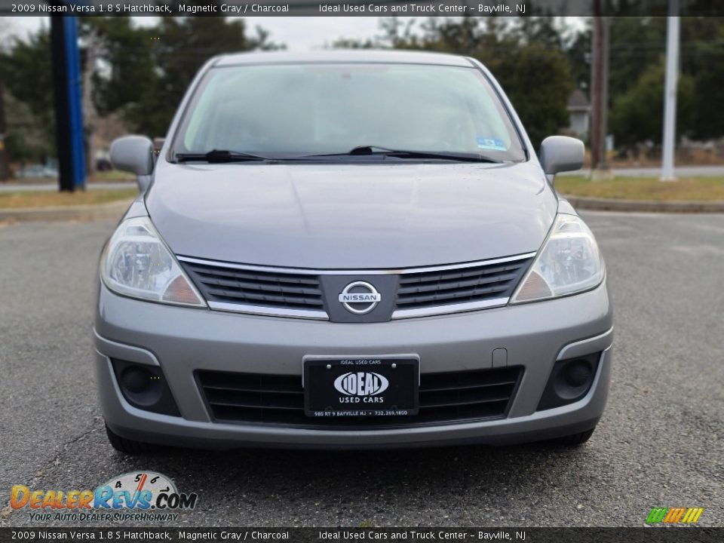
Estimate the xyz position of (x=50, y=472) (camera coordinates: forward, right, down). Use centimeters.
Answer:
(251, -103, 67)

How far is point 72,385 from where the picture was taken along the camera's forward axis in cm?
346

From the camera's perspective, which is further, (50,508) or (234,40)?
(234,40)

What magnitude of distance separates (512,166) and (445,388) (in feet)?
3.86

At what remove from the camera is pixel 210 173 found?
2.86 metres

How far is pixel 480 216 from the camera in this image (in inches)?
95.6

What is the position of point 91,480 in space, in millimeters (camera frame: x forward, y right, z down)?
(2434, -869, 673)

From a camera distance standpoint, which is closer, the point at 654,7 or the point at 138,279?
the point at 138,279

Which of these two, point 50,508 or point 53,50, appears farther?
point 53,50

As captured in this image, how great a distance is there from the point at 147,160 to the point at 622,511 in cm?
229

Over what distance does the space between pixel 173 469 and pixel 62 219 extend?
9.64 metres

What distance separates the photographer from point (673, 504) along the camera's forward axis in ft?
7.46

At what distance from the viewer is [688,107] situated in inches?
1772

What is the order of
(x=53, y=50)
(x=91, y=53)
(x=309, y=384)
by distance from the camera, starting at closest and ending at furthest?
(x=309, y=384)
(x=53, y=50)
(x=91, y=53)

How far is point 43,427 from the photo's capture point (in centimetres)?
294

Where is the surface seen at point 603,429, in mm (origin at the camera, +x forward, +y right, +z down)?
(2900, 926, 605)

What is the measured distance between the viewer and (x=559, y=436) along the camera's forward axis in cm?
232

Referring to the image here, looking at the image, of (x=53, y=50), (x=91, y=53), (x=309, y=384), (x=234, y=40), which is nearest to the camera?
(x=309, y=384)

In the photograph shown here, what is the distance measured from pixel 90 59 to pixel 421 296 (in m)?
42.6

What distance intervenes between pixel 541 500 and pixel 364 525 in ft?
1.84

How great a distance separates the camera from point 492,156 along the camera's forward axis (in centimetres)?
312

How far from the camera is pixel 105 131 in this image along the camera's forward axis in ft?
250

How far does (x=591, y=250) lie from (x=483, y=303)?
0.52 meters
